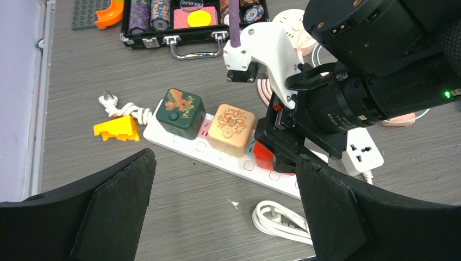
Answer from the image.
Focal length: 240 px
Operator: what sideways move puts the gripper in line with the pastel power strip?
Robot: Left 52 millimetres.
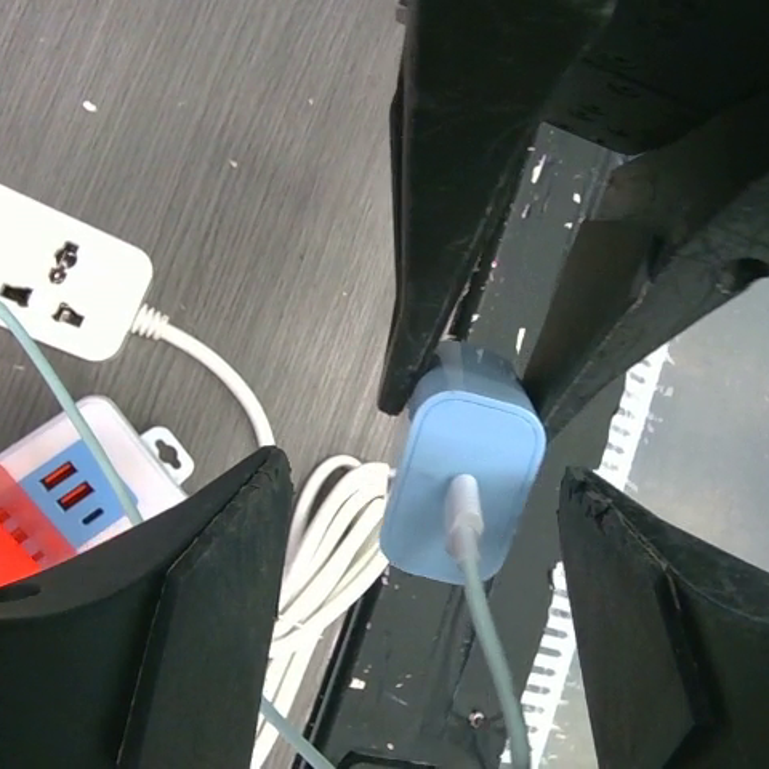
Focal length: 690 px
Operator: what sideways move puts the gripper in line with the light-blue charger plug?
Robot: Right 11 millimetres.
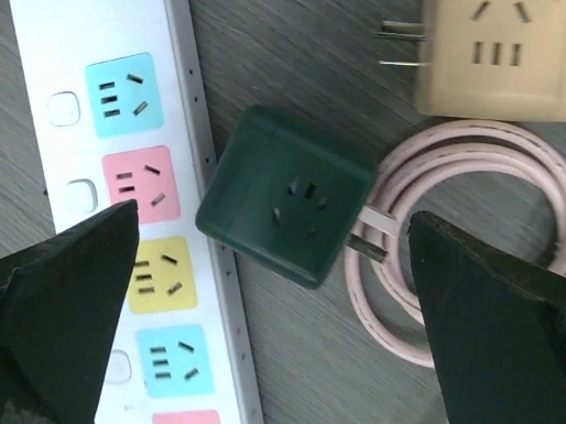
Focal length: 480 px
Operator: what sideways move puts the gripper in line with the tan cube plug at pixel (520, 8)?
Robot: Right 84 millimetres.
